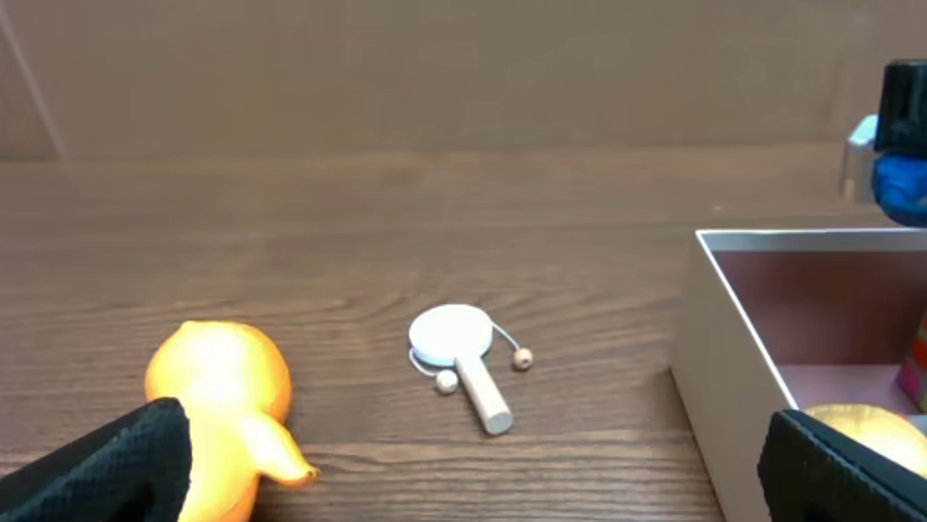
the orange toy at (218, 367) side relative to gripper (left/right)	left
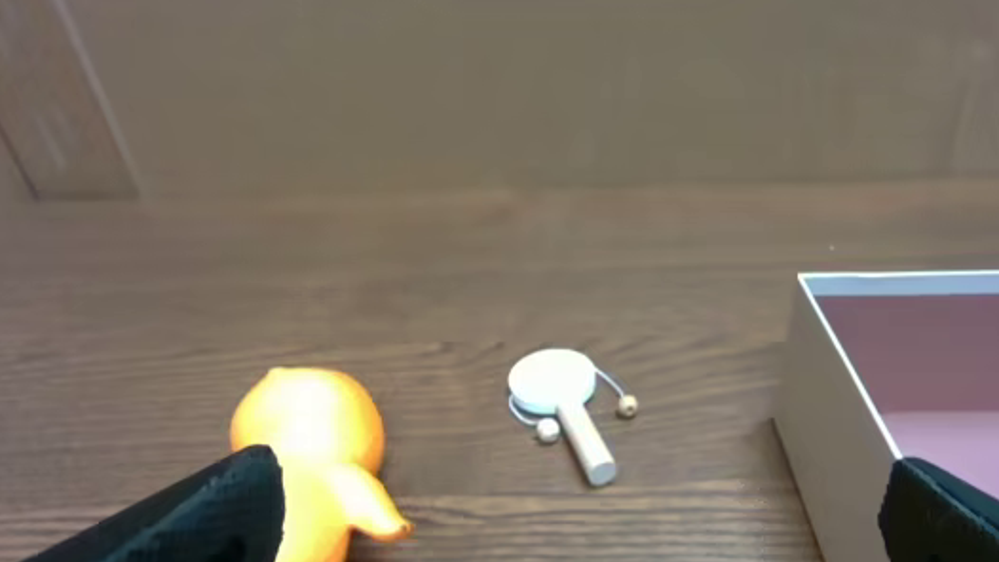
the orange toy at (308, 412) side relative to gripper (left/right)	left
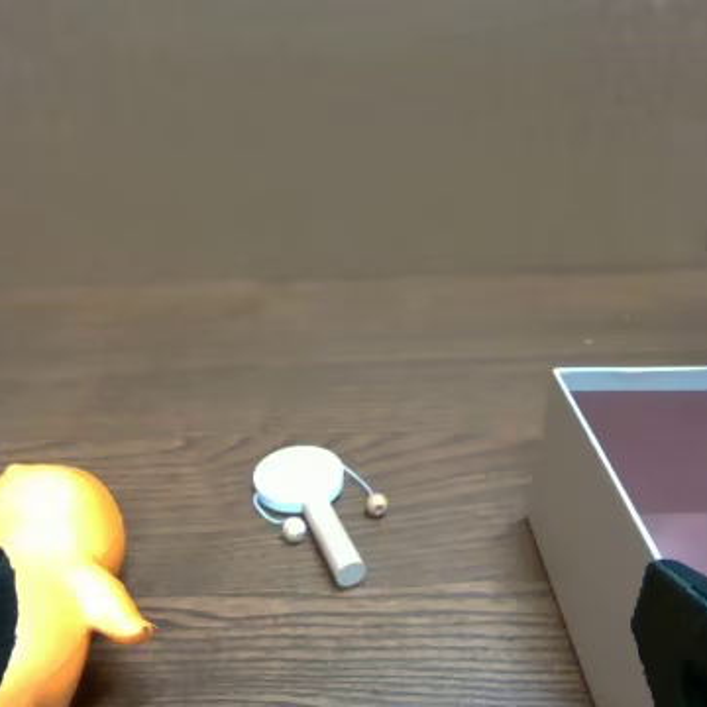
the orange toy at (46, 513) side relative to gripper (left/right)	left
